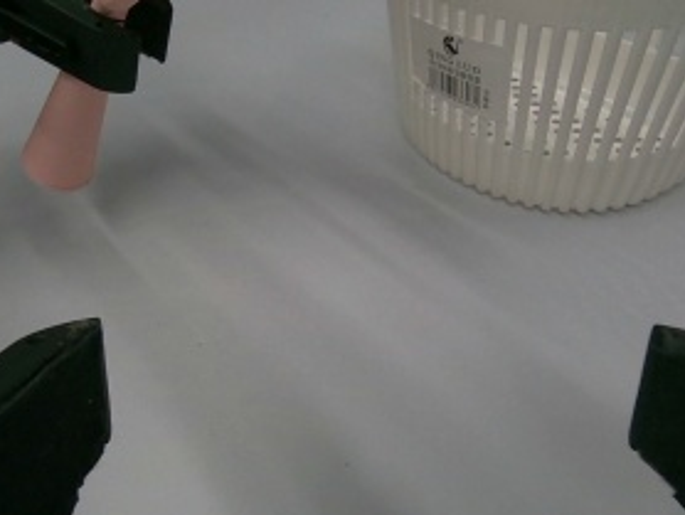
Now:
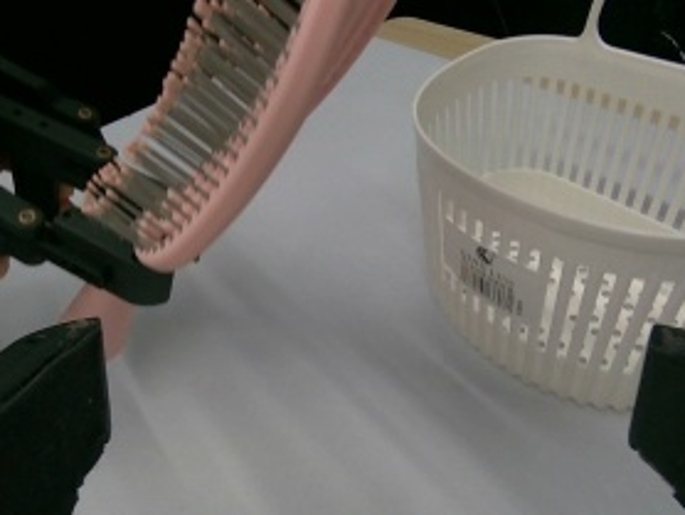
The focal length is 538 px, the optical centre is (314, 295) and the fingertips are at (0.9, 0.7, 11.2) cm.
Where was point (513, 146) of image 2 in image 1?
out of view
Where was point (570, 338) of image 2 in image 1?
[535, 127]
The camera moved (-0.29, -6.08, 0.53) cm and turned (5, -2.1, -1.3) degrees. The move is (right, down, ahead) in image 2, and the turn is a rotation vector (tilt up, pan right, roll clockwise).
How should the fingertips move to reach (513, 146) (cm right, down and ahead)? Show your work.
Same point in image 1: out of view, so can't triangulate
Depth ≈ 29.0 cm
Right of the camera = (x − centre x) × depth ÷ focal length = (513 − 314) × 29.0 ÷ 538 = 10.7 cm
Down from the camera = (y − centre y) × depth ÷ focal length = (146 − 295) × 29.0 ÷ 538 = -8.0 cm
From the fingertips = (right, down, depth) − fingertips = (10.7, -8.0, 29.0) − (0.9, 0.7, 11.2) = (9.8, -8.7, 17.8) cm
Between the fingers? no
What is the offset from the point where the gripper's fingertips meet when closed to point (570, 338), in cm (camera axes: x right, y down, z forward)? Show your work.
Same point in image 1: (535, 127)
Lens distortion: small
With the camera's turn undone = (535, 127) rotated by (-5, 2.1, 1.3) degrees = (556, 180)
Parallax in y = 180 − 338 = -158 px
Pixels from centre = 180 − 295 = -115 px
Depth = (focal length × move down − pixels from centre × move ahead) ÷ parallax = (538 × (-6.08) − (-115) × 0.53) ÷ (-158) = (-3271.04 − (-60.95)) ÷ (-158) = -3210.09 ÷ (-158) = 20.3 cm
Right of the camera = (x − centre x) × depth ÷ focal length = (570 − 314) × 20.3 ÷ 538 = 9.7 cm
Down from the camera = (y − centre y) × depth ÷ focal length = (338 − 295) × 20.3 ÷ 538 = 1.6 cm
From the fingertips = (right, down, depth) − fingertips = (9.7, 1.6, 20.3) − (0.9, 0.7, 11.2) = (8.8, 0.9, 9.1) cm
Between the fingers? no
